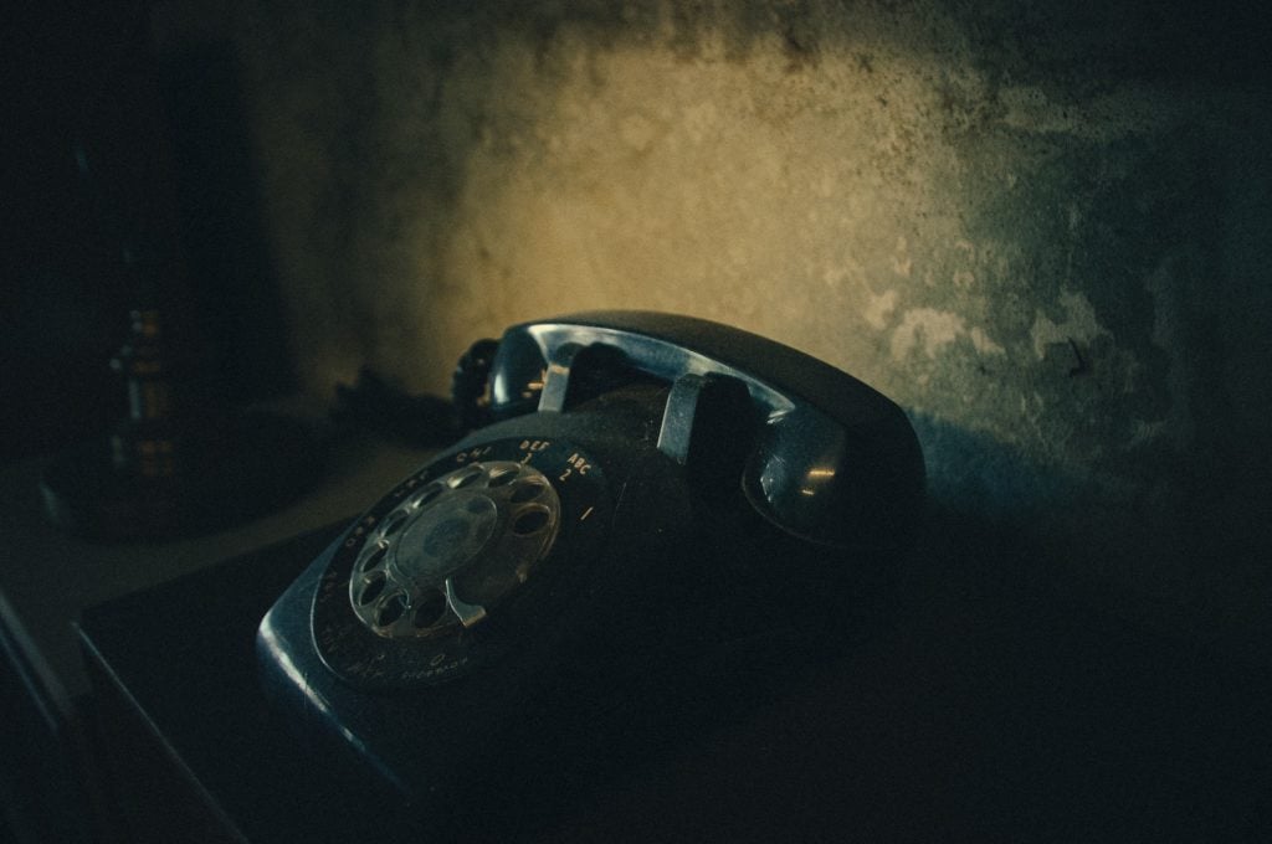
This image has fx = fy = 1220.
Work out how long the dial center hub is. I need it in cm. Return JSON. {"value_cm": 3.8}
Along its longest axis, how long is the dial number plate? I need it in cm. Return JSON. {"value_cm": 10.3}
